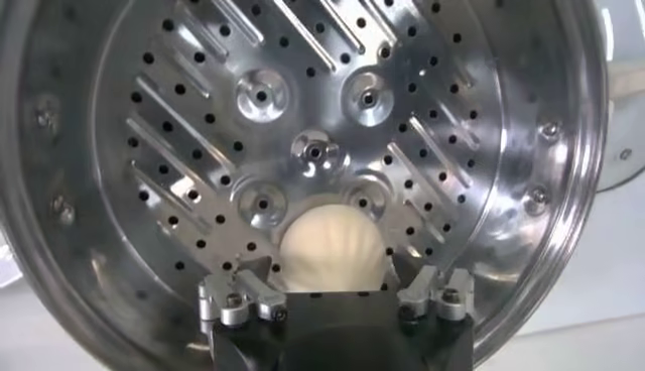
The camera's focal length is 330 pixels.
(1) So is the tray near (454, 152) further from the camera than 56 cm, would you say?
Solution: No
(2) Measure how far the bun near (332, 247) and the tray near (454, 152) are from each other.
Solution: ~11.4 cm
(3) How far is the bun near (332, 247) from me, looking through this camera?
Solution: 23.4 cm.
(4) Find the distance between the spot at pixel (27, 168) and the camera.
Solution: The spot at pixel (27, 168) sits about 14.9 cm away.
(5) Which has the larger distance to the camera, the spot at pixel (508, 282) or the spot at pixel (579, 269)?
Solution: The spot at pixel (579, 269), by depth.
